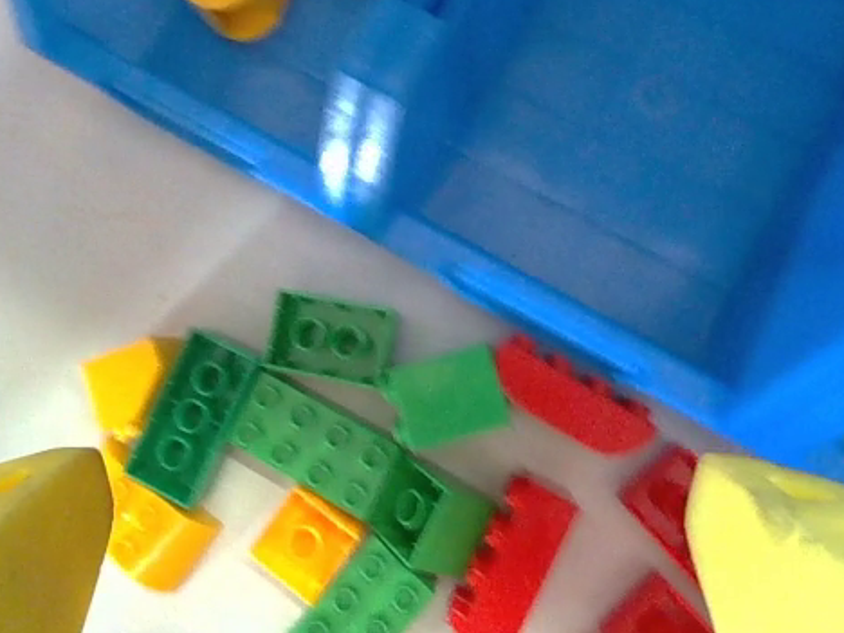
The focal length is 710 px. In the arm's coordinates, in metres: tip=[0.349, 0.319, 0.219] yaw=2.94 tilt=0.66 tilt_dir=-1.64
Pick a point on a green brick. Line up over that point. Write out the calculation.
Green brick: at (175, 457)
Spot straight below the gripper: (447, 409)
Gap right in the image ≈ -0.109 m
Gap up in the image ≈ -0.020 m
Image right, in the arm's axes = (cos(yaw), sin(yaw)) = (cos(2.94), sin(2.94)) = (-0.980, 0.200)
Image up, in the arm's axes = (-sin(yaw), cos(yaw)) = (-0.200, -0.980)
Move = gap right * image right + gap up * image up = -0.109 * (-0.980, 0.200) + (-0.020) * (-0.200, -0.980) = (0.111, -0.002) m
New position = tip + move = (0.349, 0.319) + (0.111, -0.002) = (0.460, 0.317) m
Distance to move = sqrt(0.111^2 + (-0.002)^2) = 0.111 m
Lined up to begin with (within 0.02 m)? 0.111 >= 0.02, so no
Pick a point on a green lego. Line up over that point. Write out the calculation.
Green lego: at (325, 336)
Spot straight below the gripper: (447, 409)
Gap right in the image ≈ -0.049 m
Gap up in the image ≈ 0.028 m
Image right, in the arm's axes = (cos(yaw), sin(yaw)) = (cos(2.94), sin(2.94)) = (-0.980, 0.200)
Image up, in the arm's axes = (-sin(yaw), cos(yaw)) = (-0.200, -0.980)
Move = gap right * image right + gap up * image up = -0.049 * (-0.980, 0.200) + 0.028 * (-0.200, -0.980) = (0.042, -0.037) m
New position = tip + move = (0.349, 0.319) + (0.042, -0.037) = (0.391, 0.282) m
Distance to move = sqrt(0.042^2 + (-0.037)^2) = 0.056 m
Lined up to begin with (within 0.02 m)? 0.056 >= 0.02, so no
